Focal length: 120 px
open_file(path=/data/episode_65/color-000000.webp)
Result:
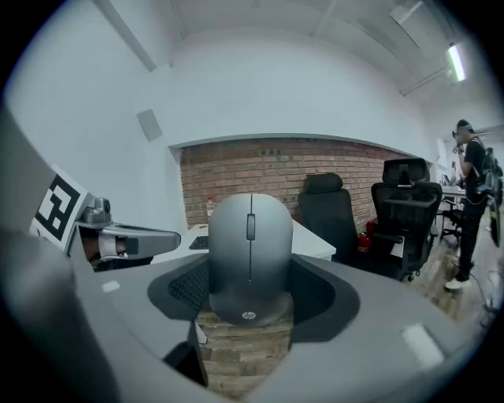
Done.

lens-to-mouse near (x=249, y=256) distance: 7.4 centimeters
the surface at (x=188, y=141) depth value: 78.7 centimeters
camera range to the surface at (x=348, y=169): 102.3 centimeters
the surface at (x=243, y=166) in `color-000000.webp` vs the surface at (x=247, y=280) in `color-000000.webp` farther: The surface at (x=243, y=166) in `color-000000.webp`
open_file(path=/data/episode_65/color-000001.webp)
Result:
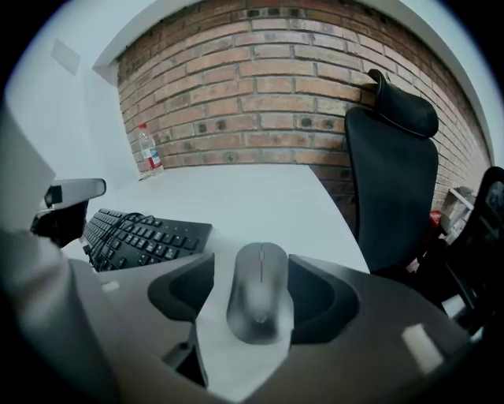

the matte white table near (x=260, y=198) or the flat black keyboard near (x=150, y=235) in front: The flat black keyboard
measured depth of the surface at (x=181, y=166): 49.4 centimeters
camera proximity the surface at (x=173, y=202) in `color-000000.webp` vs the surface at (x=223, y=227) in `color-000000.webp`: The surface at (x=223, y=227) in `color-000000.webp`
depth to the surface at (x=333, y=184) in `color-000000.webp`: 88.3 centimeters
